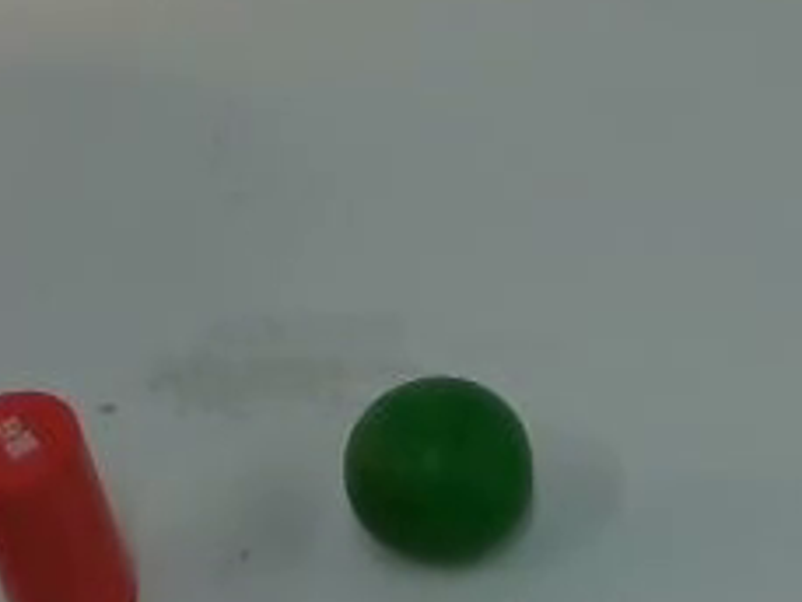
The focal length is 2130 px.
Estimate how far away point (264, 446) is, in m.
0.537
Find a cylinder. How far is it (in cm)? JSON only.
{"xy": [22, 470], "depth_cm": 45.3}
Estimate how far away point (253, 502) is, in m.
0.525
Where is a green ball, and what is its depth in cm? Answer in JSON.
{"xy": [436, 453], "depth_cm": 48.6}
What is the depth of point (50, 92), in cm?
63.4
